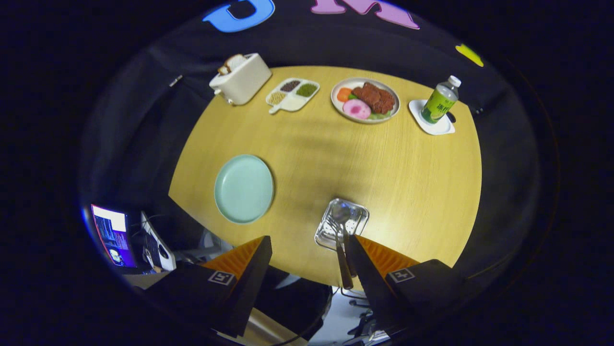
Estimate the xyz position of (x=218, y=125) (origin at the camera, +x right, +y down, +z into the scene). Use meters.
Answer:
(-0.358, -0.241, 0.502)

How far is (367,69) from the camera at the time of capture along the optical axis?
0.437 m

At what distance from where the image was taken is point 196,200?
0.448 m

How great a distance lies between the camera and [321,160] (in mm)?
382

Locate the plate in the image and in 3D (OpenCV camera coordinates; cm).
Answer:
[243,188], at (-18.4, 2.9, 40.7)

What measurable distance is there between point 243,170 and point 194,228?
4.553 ft

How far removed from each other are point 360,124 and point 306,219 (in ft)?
1.028

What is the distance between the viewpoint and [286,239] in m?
0.360

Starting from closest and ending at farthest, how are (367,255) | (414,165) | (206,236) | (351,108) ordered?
(367,255)
(414,165)
(351,108)
(206,236)

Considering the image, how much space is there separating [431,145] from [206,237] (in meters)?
1.963

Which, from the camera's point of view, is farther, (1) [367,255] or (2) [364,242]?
(2) [364,242]

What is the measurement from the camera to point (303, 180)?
38.1 cm

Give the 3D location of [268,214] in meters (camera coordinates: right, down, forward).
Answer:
(-0.108, 0.101, 0.383)

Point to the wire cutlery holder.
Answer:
(357,220)

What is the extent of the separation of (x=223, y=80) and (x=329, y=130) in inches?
15.71

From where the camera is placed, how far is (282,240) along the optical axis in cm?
36.2

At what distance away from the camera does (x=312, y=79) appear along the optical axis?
464 mm

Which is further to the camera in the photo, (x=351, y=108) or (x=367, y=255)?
(x=351, y=108)

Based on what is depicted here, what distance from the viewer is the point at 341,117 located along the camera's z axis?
0.398m
